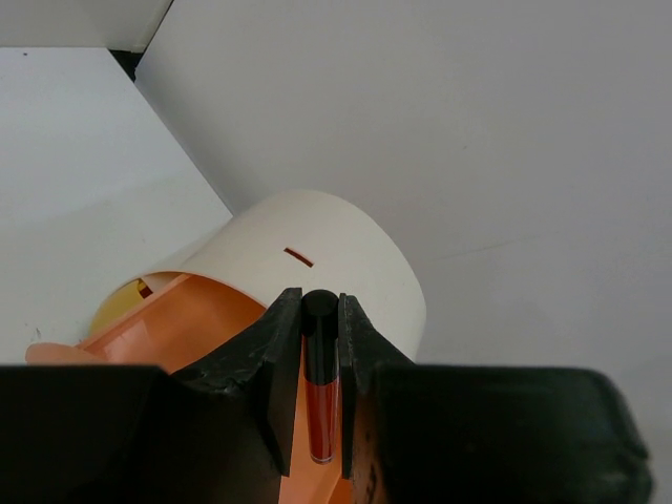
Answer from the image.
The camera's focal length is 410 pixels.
**Question:** How far away does the point at (x=523, y=247) sit from the point where this was shot? Answer in m. Answer in JSON.
**Answer:** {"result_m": 0.489}

**Question:** depth from camera for the point at (x=644, y=142)
Answer in m. Answer in JSON.
**Answer:** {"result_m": 0.392}

**Question:** What's the distance to the point at (x=129, y=318) from the camera position? Answer in m. Answer in JSON.
**Answer:** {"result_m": 0.221}

**Question:** Work out how far the point at (x=369, y=210) is from the camera's viewpoint. Answer in m. Answer in JSON.
**Answer:** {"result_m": 0.561}

**Question:** For this image, determine the depth of the point at (x=406, y=256). Answer in m. Answer in JSON.
**Answer:** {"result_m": 0.566}

